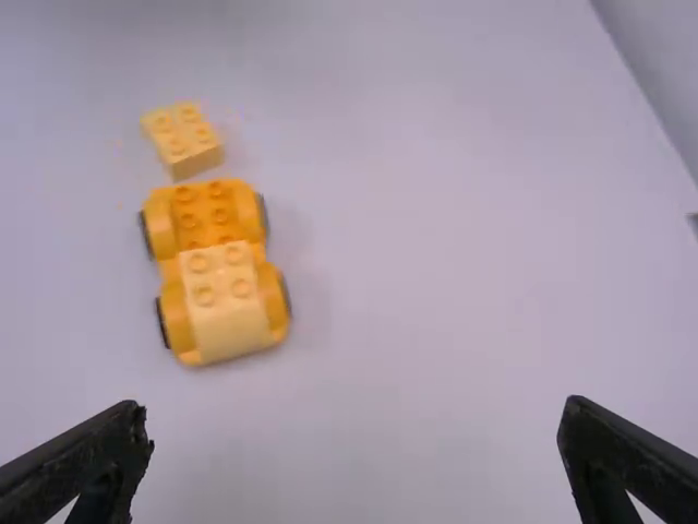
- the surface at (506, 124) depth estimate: 33.6 centimeters
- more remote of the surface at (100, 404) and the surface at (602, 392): the surface at (602, 392)
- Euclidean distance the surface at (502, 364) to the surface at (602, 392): 6.9 centimeters
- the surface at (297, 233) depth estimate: 25.7 centimeters
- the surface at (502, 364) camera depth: 25.4 centimeters
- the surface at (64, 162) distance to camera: 24.2 centimeters
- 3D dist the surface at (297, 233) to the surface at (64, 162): 13.8 centimeters
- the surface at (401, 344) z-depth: 24.5 centimeters
